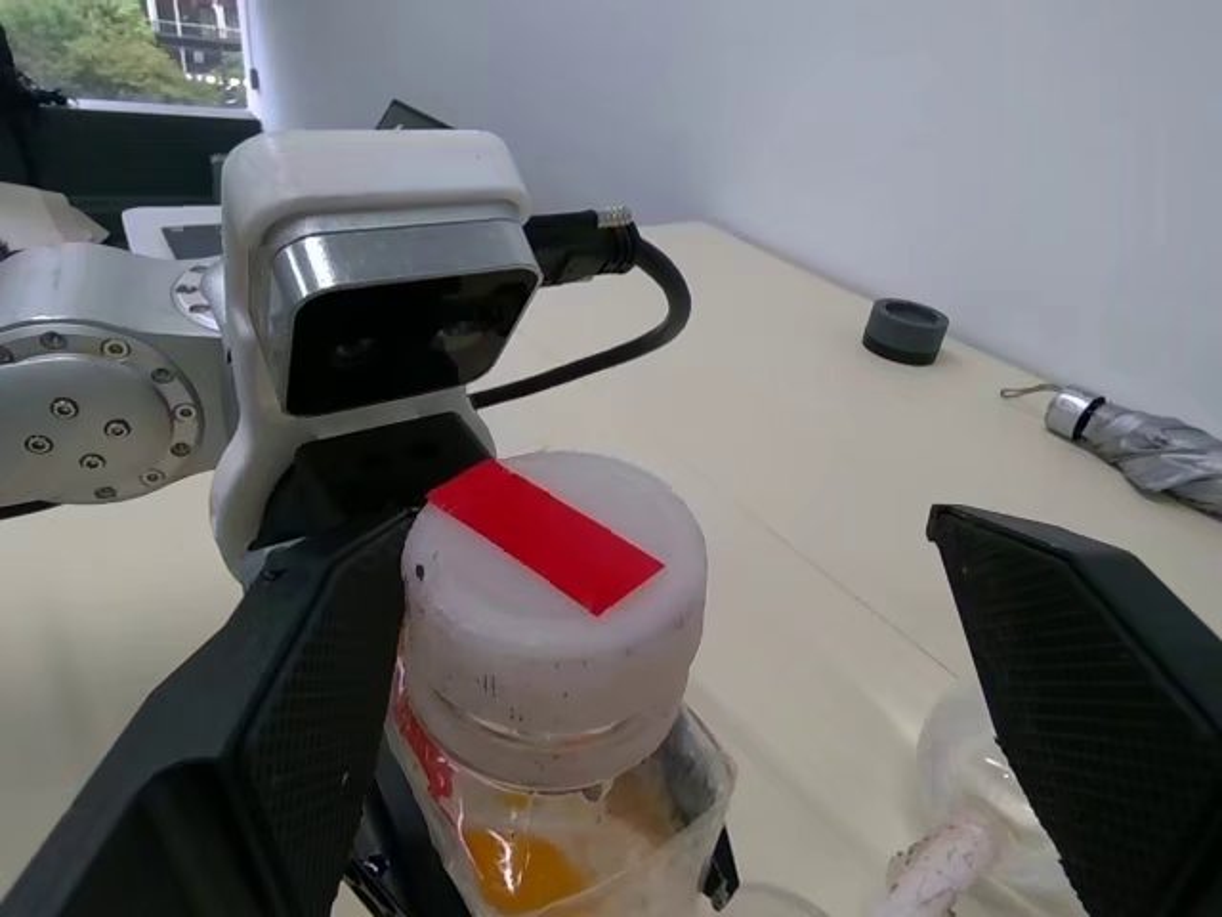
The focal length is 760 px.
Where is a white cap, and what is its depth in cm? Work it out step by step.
Location: (548, 696)
Opposite edges: (407, 620), (701, 620)
Span in pixels = 701 − 407 = 294 px
Real span ≈ 3.7 cm
Depth = focal length × real span ÷ span in pixels = 760 × 3.7 ÷ 294 = 9.6 cm
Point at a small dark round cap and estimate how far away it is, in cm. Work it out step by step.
Location: (905, 333)
Opposite edges: (870, 320), (941, 343)
Span in pixels = √((941 − 870)² + (343 − 320)²) = 75 px
Real span ≈ 5.8 cm
Depth = focal length × real span ÷ span in pixels = 760 × 5.8 ÷ 75 = 58.8 cm
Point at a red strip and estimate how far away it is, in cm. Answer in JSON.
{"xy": [558, 543], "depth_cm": 9.8}
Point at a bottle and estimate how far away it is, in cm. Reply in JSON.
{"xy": [569, 784], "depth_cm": 9.7}
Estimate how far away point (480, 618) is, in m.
0.088
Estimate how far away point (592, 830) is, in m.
0.099
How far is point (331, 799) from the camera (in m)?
0.070
